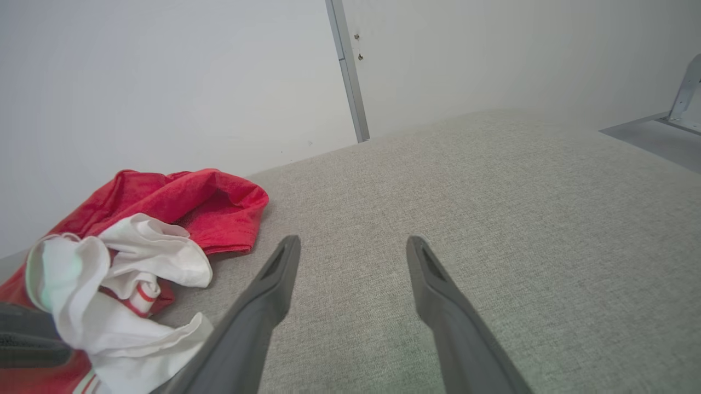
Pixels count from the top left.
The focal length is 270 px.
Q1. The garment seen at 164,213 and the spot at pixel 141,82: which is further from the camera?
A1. The spot at pixel 141,82

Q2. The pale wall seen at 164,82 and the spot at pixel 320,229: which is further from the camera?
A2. The pale wall seen at 164,82

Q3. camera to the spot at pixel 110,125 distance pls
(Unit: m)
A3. 0.480 m

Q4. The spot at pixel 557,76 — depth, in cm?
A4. 66.6 cm

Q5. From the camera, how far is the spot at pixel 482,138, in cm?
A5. 31.5 cm

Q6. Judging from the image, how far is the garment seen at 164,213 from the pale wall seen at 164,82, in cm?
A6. 37.2 cm

